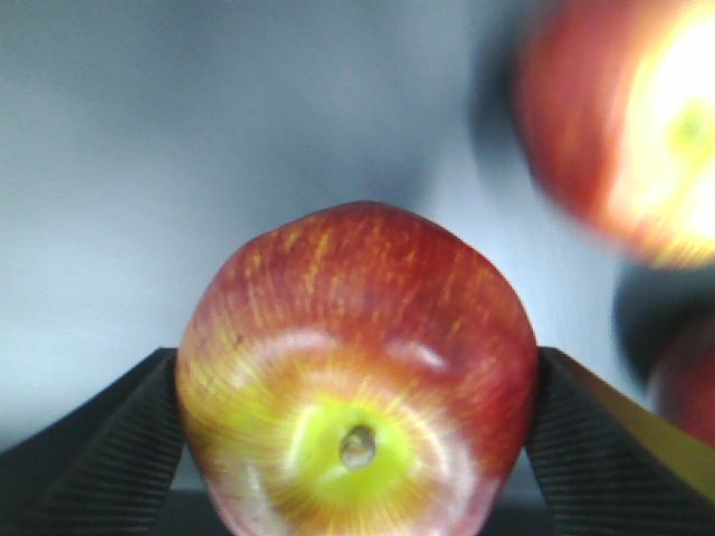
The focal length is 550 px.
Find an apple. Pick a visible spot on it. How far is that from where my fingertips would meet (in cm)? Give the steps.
Where the fingertips would meet: at (357, 388), depth ~ 12.0 cm
Apple: at (355, 363), depth ~ 9.3 cm
Ahead = object depth - fingertip depth = 9.3 - 12.0 = -2.7 cm
Right of the fingertips ~ 0.0 cm
Down from the fingertips ~ -1.1 cm
Straight-line distance = sqrt(ahead**2 + right**2 + down**2) = sqrt((-2.7)**2 + 0.0**2 + (-1.1)**2) = 2.9 cm
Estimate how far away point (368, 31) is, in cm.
18.2
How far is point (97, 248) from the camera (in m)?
0.221
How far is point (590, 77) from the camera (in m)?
0.129
